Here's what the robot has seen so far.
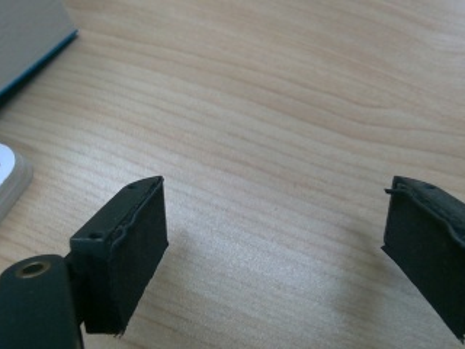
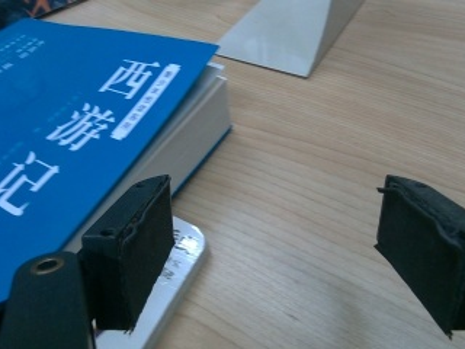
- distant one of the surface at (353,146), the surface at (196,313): the surface at (353,146)
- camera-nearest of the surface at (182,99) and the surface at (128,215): the surface at (128,215)
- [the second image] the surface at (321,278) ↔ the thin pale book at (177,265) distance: 6.3cm
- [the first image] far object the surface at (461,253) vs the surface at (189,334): the surface at (189,334)
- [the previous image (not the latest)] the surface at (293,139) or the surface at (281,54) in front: the surface at (293,139)
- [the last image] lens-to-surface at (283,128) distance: 19.1cm
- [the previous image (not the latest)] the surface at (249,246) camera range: 11.0cm
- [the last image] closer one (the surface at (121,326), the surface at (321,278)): the surface at (121,326)
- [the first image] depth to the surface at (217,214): 11.6cm
